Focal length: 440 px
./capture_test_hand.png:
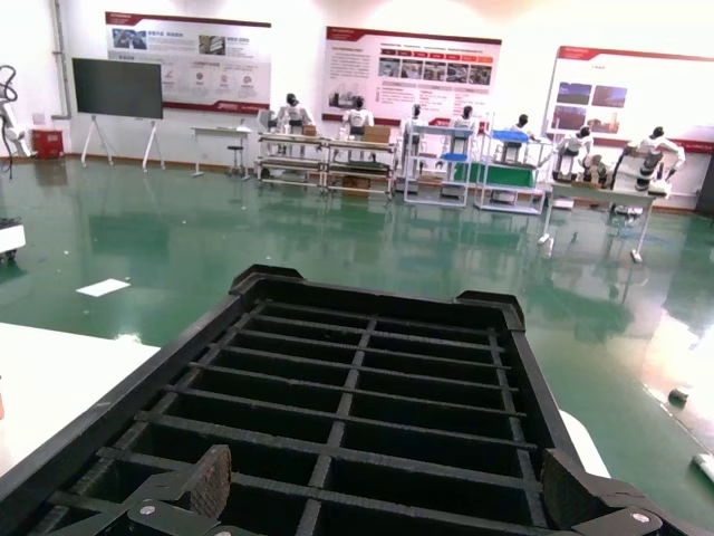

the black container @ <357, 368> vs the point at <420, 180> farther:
The point at <420, 180>.
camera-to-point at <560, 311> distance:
9.6 ft.
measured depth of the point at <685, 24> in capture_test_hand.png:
17.7 ft.
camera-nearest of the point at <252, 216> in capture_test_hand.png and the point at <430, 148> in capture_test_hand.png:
The point at <252, 216> in capture_test_hand.png.
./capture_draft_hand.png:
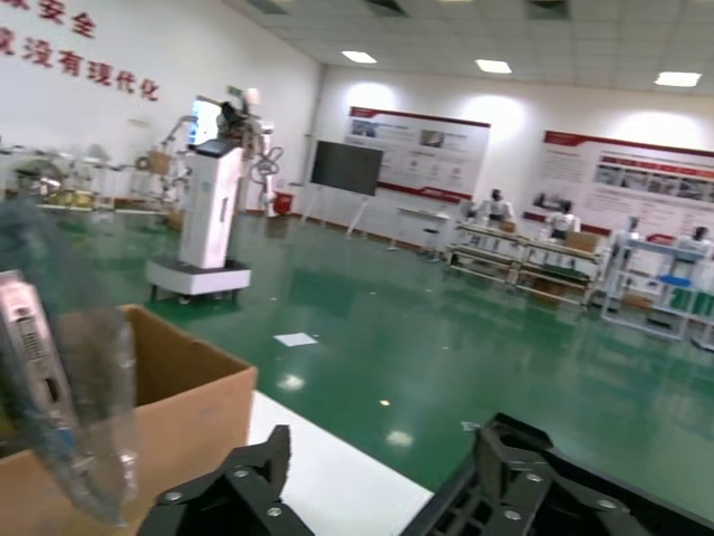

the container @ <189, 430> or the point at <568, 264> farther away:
The point at <568, 264>.
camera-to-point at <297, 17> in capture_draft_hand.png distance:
20.8 ft.
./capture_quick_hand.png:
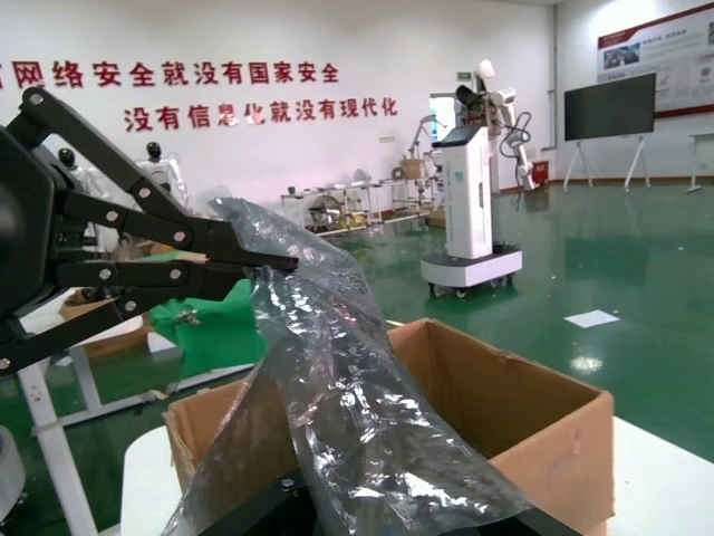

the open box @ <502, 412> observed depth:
1.5 ft.
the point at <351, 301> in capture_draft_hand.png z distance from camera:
13.6 ft.
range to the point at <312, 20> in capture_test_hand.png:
19.7 ft.
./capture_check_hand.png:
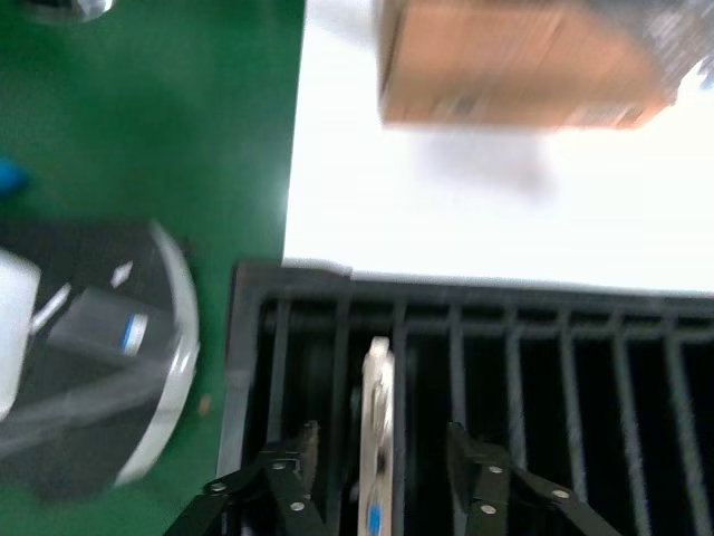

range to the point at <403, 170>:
1.6 ft.
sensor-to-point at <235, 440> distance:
0.8 ft.
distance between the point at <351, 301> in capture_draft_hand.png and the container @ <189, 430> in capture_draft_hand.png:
12.2 ft.
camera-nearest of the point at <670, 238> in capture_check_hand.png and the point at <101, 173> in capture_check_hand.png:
The point at <670, 238> in capture_check_hand.png.
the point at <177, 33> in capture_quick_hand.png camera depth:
17.5 ft.
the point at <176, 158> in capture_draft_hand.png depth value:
19.3 ft.
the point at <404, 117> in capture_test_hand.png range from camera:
20.4 ft.
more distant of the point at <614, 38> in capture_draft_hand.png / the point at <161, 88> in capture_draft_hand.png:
The point at <161, 88> in capture_draft_hand.png.
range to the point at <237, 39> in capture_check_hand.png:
4.5 ft.
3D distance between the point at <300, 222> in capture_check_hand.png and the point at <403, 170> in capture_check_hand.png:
0.4 ft.
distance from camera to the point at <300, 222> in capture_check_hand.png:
1.5 ft.
